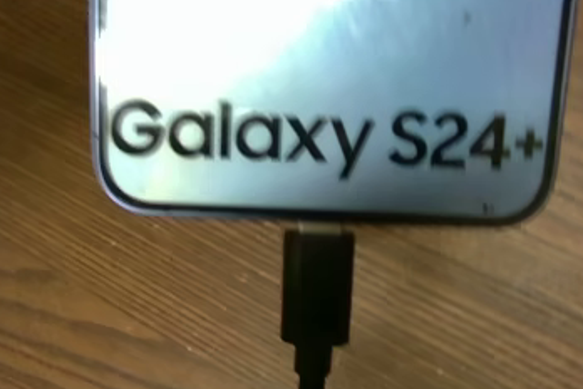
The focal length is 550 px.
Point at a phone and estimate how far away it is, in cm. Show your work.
Pixel: (330, 81)
Endpoints: (92, 86), (565, 86)
Apparent span = 565 − 92 = 473 px
Physical span ≈ 7.2 cm
Distance from the camera = focal length × physical span / apparent span = 550 × 7.2 / 473 = 8.4 cm
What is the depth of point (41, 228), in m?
0.278
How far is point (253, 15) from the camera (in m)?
0.082
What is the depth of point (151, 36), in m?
0.083
